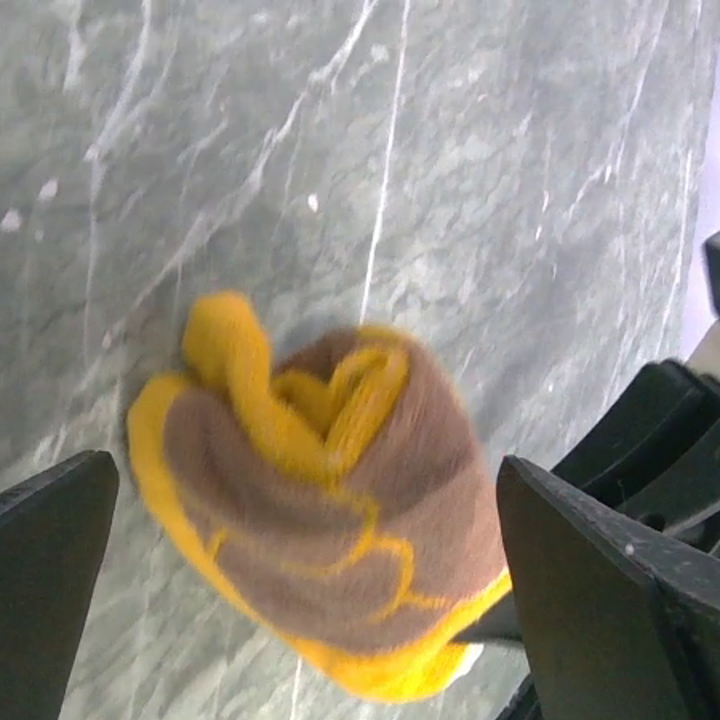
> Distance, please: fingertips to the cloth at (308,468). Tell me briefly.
0.3 inches away.
